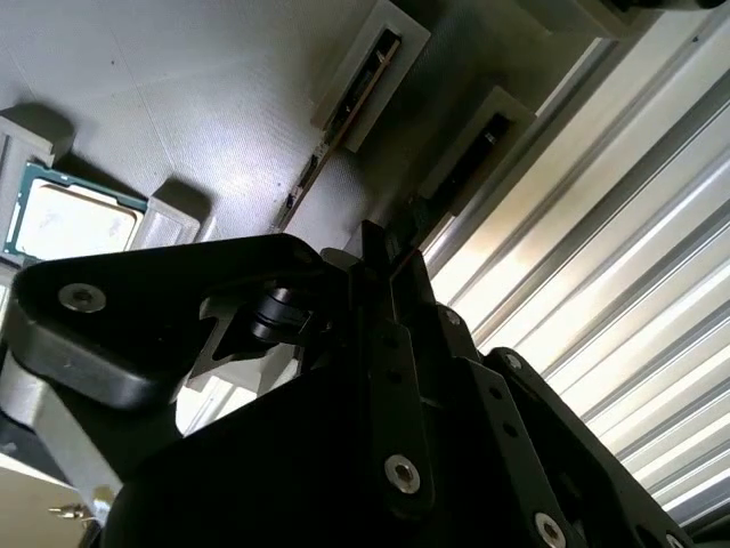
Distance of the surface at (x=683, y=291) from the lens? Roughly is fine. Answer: 7 inches
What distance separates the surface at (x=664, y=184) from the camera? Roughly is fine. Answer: 6 inches
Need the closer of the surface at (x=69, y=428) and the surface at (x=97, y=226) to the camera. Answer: The surface at (x=69, y=428)
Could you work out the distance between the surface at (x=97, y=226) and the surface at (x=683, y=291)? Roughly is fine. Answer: 9 inches
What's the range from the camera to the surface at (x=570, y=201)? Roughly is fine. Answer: 6 inches
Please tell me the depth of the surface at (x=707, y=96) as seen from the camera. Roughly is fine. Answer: 6 inches
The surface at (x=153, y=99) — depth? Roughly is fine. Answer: 5 inches
